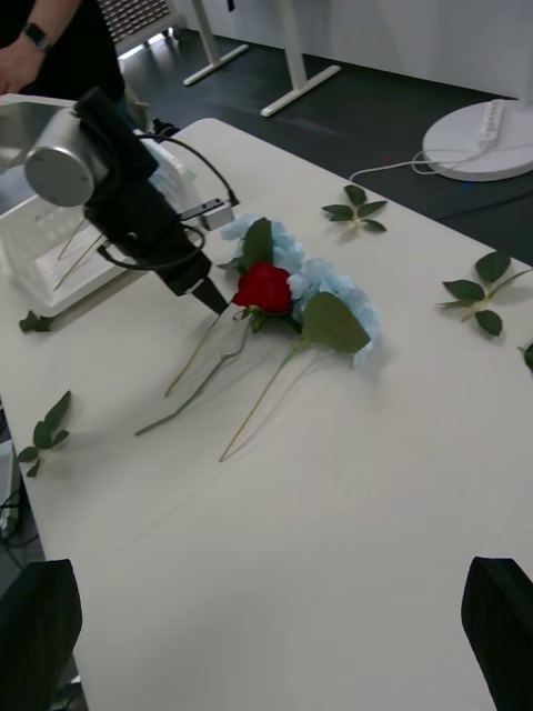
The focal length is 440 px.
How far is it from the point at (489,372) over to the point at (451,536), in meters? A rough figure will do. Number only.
0.20
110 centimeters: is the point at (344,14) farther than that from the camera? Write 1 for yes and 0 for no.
1
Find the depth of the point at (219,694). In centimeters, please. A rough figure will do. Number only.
40
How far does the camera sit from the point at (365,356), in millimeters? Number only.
534
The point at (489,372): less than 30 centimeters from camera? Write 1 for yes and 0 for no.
0
